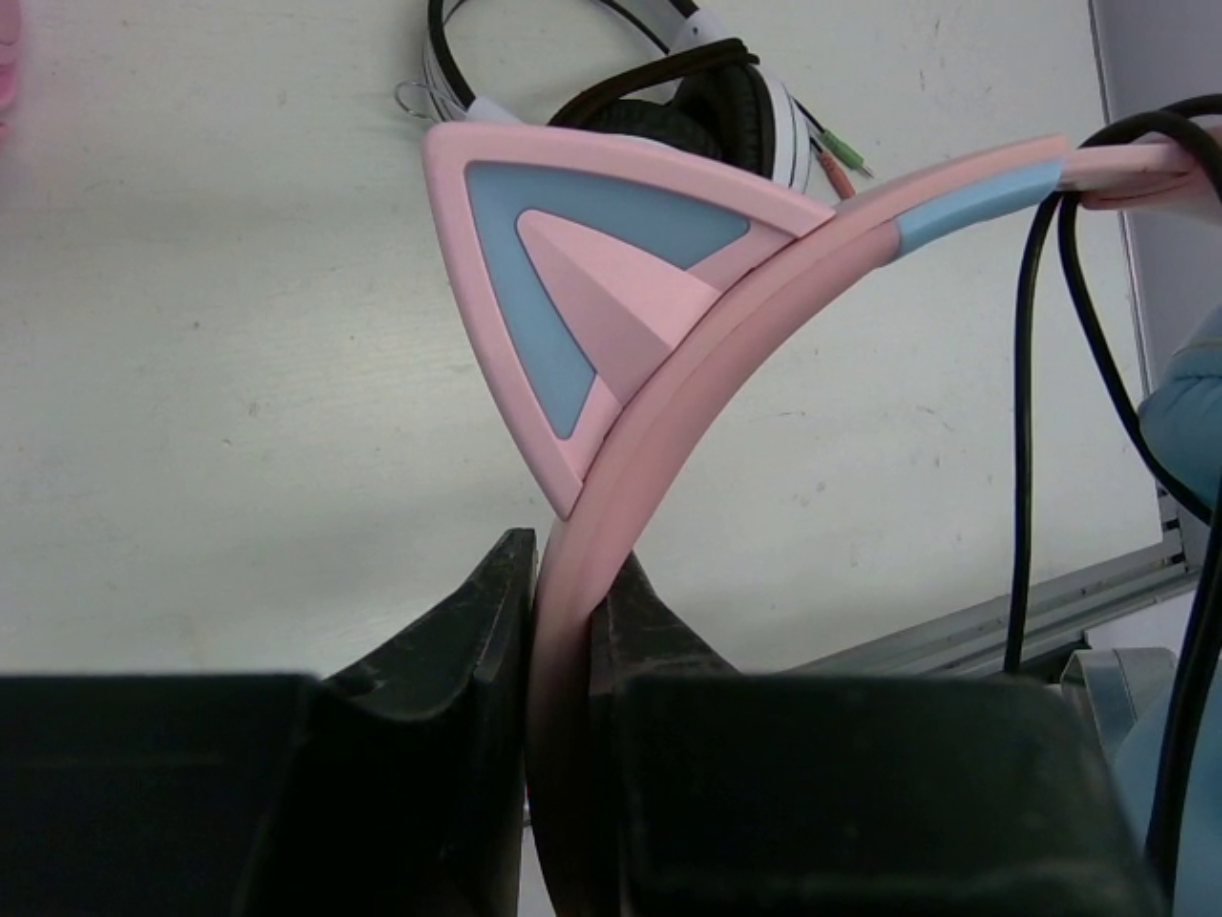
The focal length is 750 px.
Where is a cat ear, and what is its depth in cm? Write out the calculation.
Location: (592, 247)
Edges: (431, 129), (676, 345)
Size in pixels = √((676 − 431)² + (345 − 129)²) = 327 px
True size ≈ 4.1 cm
Distance from the camera = focal length × true size / size in pixels = 750 × 4.1 / 327 = 9.4 cm
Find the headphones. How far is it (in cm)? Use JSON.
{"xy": [728, 113], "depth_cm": 35.0}
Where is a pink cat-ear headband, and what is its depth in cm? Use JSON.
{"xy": [631, 276], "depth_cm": 9.6}
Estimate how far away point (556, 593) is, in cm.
10.3
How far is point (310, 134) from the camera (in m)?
0.363
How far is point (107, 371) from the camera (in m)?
0.330
